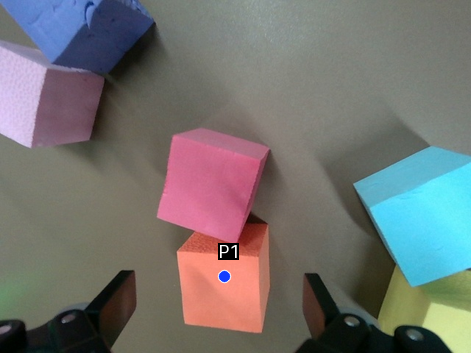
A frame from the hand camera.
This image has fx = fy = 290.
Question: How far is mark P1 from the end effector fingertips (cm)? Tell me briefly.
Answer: Close to 3.5 centimetres.

